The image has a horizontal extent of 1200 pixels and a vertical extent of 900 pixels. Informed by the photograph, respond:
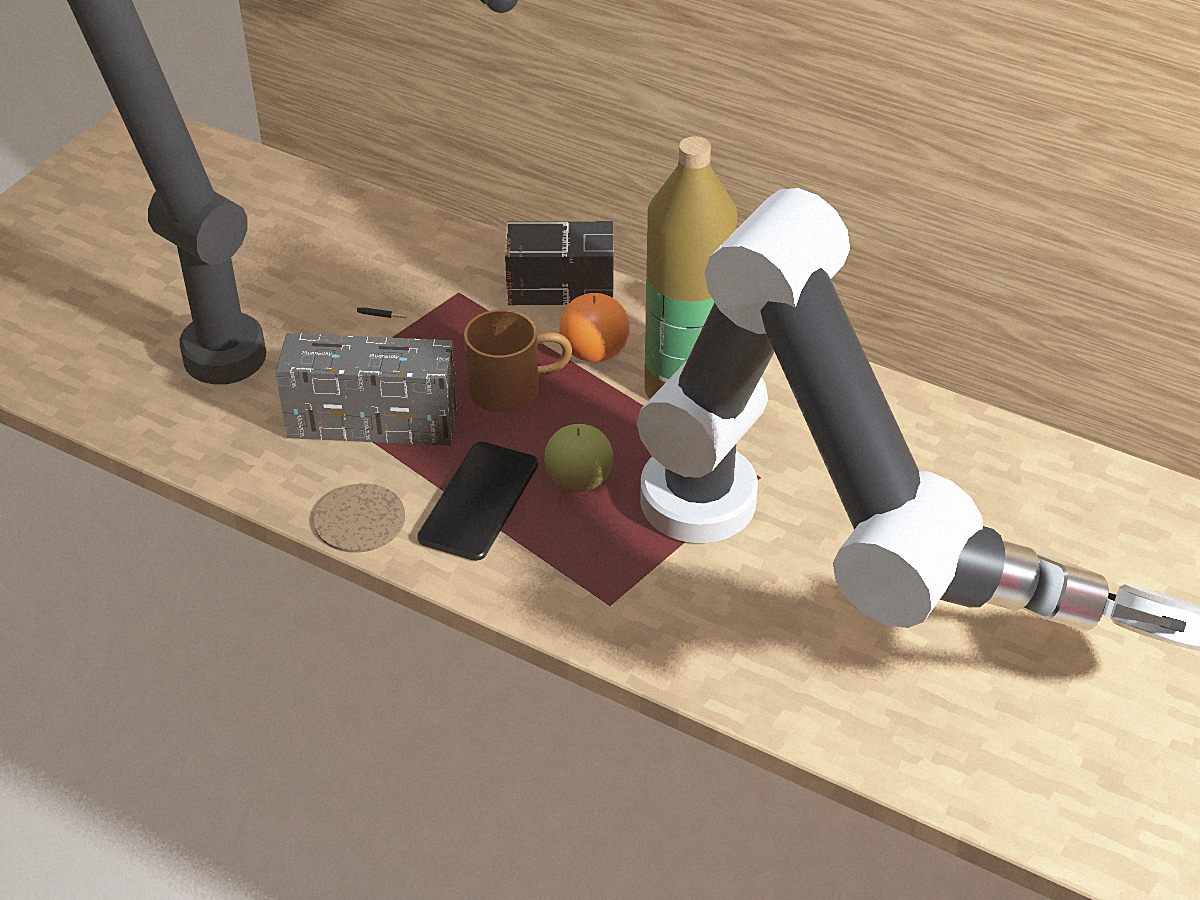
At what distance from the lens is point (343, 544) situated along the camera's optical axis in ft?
5.885

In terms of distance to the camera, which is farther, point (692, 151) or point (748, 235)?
point (692, 151)

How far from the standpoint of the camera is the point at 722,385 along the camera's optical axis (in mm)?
1659

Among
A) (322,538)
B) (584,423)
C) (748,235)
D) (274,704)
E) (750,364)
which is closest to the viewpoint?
(748,235)

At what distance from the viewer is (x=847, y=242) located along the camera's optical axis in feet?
5.165

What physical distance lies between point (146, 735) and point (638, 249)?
3.113 ft

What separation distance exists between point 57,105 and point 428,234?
1746mm

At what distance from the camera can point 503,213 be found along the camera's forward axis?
2499 mm

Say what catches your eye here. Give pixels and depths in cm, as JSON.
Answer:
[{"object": "box", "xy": [558, 261], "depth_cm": 201.0}]

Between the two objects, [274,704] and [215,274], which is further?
[274,704]

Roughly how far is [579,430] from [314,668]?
0.944 meters

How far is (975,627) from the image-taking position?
1.722m

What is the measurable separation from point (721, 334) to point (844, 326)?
0.438 ft

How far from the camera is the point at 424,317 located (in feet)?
6.690

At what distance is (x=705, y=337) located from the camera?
164.4cm

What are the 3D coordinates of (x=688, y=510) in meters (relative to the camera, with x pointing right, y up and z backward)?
(0.086, -0.059, -1.781)

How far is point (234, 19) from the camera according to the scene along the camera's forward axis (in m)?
3.824

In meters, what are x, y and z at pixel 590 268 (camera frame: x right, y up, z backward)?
(-0.010, 0.200, -2.017)
